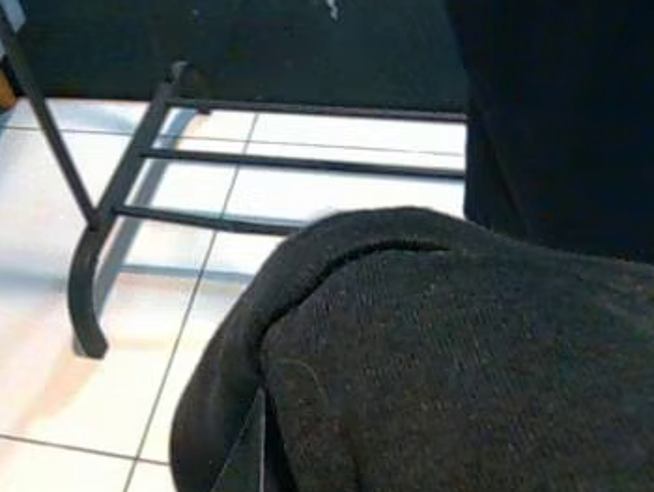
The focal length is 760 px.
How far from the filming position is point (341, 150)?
3.653 ft

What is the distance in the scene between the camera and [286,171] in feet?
3.601

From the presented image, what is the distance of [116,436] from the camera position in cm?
85.6

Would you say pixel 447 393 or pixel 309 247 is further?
pixel 309 247

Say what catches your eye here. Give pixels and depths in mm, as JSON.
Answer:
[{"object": "garment", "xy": [565, 468], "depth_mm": 68}]

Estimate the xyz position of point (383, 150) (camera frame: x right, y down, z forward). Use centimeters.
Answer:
(8.1, -13.8, 110.1)

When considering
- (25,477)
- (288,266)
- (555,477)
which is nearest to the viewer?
(555,477)

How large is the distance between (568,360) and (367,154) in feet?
3.395

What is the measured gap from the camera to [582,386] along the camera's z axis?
0.075m

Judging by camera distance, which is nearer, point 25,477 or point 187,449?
point 187,449

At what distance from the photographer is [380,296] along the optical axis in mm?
90

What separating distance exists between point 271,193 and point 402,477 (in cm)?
101.2

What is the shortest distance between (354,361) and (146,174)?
108.3 centimetres

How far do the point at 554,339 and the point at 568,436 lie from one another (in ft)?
0.044

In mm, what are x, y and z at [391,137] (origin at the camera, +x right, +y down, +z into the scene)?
(93, -159, 1116)

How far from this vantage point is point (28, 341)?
37.33 inches

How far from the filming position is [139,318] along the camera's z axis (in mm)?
958

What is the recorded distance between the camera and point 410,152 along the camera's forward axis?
109.1 centimetres
